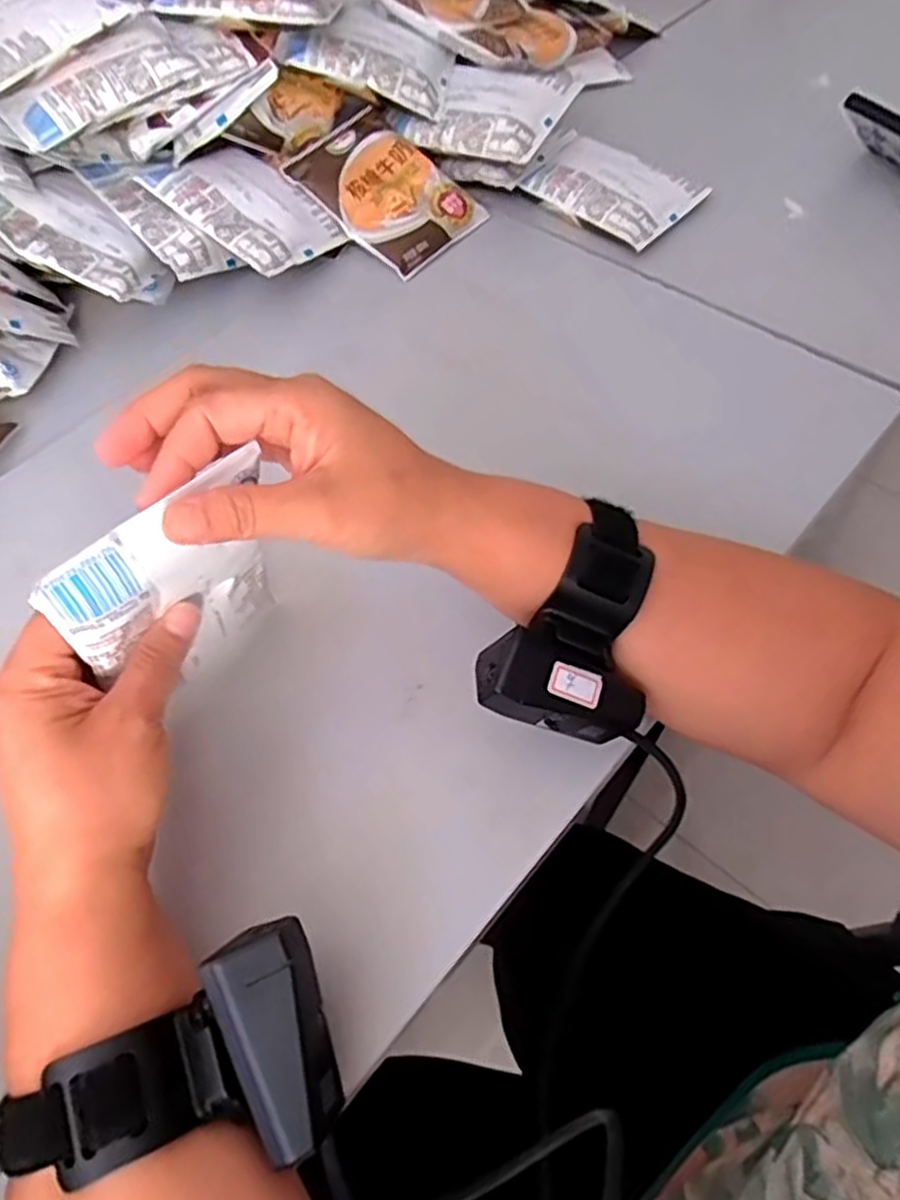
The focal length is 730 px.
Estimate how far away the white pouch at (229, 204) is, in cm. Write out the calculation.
Opposite edges: (136, 178), (346, 242)
Actual size ≈ 16.3 cm
Size in pixels = √((346 - 136)² + (242 - 178)²) = 220 px
Depth = focal length · actual size / size in pixels = 730 · 16.3 / 220 = 54.1 cm
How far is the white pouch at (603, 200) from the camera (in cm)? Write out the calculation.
Opposite edges: (519, 182), (710, 191)
Actual size ≈ 15.1 cm
Size in pixels = √((710 - 519)² + (191 - 182)²) = 191 px
Depth = focal length · actual size / size in pixels = 730 · 15.1 / 191 = 57.7 cm
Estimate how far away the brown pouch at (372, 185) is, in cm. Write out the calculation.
Opposite edges: (330, 138), (444, 251)
Actual size ≈ 12.5 cm
Size in pixels = √((444 - 330)² + (251 - 138)²) = 161 px
Depth = focal length · actual size / size in pixels = 730 · 12.5 / 161 = 56.7 cm
